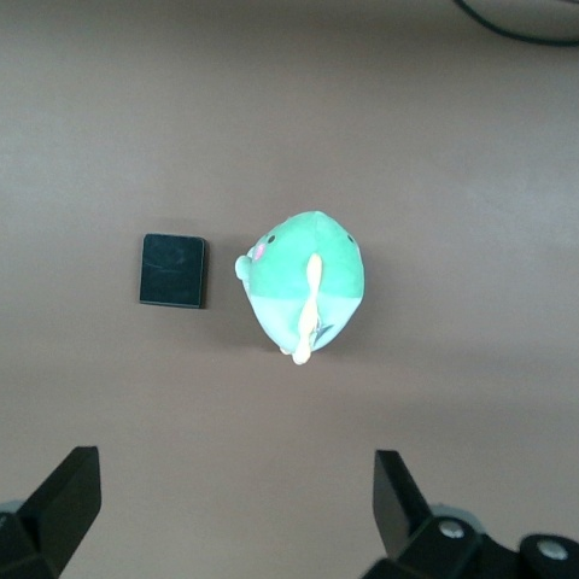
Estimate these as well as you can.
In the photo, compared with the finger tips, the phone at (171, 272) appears higher.
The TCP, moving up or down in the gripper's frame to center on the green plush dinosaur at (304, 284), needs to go 4.0 cm up.
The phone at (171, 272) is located 41.1 cm from the end effector's fingertips.
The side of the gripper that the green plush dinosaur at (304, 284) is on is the right.
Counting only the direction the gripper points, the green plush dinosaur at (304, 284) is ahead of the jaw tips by 22.4 cm.
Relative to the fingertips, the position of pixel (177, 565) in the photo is lower.
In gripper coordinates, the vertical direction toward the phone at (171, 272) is up.
